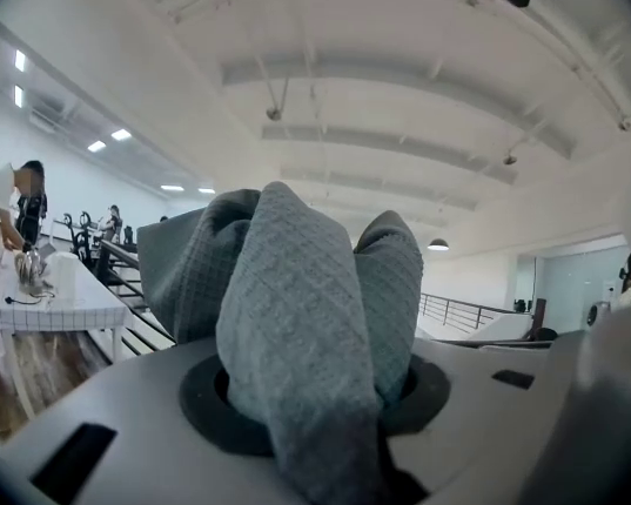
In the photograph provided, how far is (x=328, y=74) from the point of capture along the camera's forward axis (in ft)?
4.973

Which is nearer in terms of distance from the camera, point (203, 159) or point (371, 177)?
point (203, 159)

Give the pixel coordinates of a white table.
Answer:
(53, 304)

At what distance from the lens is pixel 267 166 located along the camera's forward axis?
152.44 inches

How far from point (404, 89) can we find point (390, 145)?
4.318 ft

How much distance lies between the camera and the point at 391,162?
3334 mm

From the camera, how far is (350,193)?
191.32 inches

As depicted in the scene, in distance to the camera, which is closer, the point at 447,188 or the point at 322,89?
the point at 322,89

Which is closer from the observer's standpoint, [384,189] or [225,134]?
[225,134]

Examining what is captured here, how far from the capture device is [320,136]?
2.839 metres

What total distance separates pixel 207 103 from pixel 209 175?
1063mm

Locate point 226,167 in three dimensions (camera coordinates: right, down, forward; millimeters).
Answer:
(-1523, -1434, 2613)

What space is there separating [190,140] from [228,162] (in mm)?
881

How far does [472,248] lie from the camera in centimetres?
415.9

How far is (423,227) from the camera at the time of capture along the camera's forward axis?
5657 millimetres

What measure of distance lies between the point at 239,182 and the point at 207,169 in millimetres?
867

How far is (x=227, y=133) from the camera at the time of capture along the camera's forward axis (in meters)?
2.343

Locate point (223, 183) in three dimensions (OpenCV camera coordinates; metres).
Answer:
(-1.570, -1.160, 2.683)
